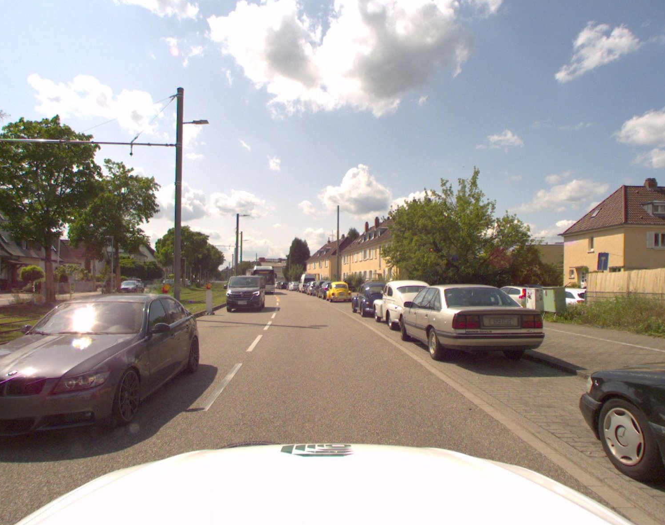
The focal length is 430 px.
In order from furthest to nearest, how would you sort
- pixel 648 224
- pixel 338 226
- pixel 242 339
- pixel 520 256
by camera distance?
pixel 338 226 > pixel 648 224 > pixel 520 256 > pixel 242 339

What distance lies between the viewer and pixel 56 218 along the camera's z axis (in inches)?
1160

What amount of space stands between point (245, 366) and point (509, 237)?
29.0 meters

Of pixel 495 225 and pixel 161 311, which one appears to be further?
pixel 495 225

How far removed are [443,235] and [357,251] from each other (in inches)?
1032

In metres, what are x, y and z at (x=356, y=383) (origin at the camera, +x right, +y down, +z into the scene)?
(0.34, 1.81, 6.46)

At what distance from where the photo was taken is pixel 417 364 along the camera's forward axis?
7915 mm

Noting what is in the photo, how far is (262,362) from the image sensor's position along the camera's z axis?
8.18m

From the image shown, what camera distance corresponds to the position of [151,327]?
616 centimetres

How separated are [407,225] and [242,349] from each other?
2941cm

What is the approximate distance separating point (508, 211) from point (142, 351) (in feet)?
108

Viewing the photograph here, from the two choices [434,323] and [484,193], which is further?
[484,193]

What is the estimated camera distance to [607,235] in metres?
38.7

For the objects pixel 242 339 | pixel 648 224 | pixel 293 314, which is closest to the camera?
pixel 242 339

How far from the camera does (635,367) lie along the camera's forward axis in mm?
3512

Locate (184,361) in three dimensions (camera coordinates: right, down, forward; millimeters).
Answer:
(-2377, 1570, 6689)

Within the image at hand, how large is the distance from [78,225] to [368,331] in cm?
2854

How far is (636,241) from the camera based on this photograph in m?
36.6

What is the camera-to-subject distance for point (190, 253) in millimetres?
68702

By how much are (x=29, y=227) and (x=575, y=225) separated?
45478 mm

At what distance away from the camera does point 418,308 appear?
10.1m

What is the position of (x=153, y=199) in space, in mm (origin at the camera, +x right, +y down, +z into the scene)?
(-14639, -5007, 34394)

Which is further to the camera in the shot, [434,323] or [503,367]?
[434,323]
